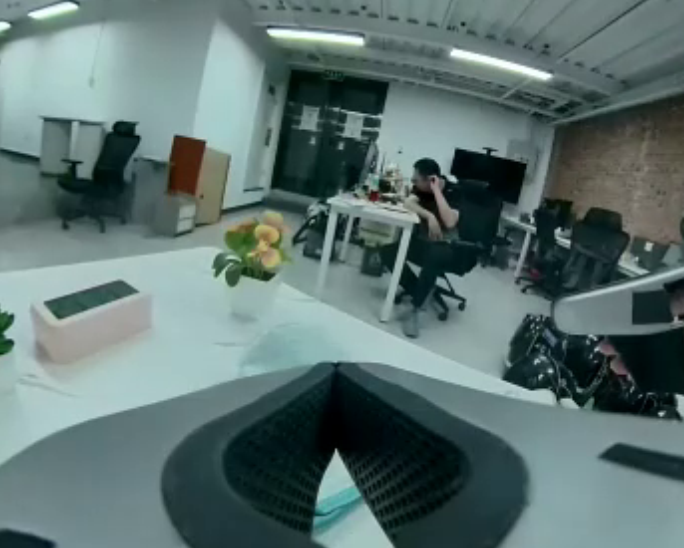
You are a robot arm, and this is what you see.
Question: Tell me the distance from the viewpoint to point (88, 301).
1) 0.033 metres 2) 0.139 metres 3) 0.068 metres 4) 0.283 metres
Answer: 4

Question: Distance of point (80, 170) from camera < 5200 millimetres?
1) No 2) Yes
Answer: 2

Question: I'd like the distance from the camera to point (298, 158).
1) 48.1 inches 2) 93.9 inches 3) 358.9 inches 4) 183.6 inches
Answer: 4

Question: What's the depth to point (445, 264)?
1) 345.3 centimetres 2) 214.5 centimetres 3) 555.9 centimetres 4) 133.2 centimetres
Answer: 2

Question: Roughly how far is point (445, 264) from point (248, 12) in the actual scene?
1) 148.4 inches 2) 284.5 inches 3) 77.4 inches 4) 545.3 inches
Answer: 1

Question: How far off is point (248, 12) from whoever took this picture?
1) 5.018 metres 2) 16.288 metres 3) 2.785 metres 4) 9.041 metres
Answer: 3

